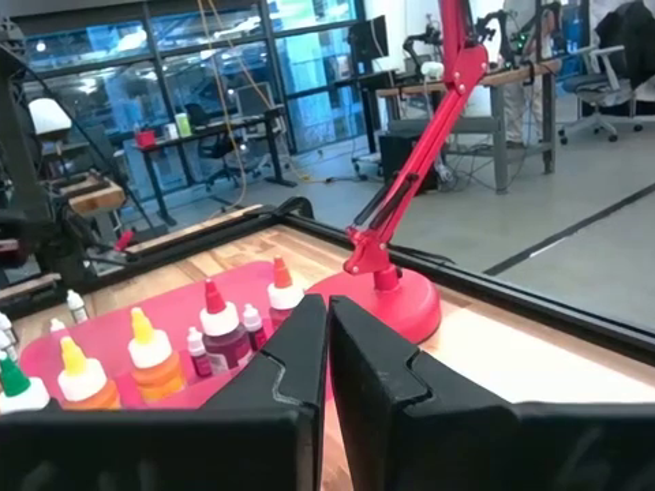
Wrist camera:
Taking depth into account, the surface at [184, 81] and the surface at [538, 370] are 427 cm apart.
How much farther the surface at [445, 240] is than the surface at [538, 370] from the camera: 228 cm.
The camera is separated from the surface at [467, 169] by 373 cm.
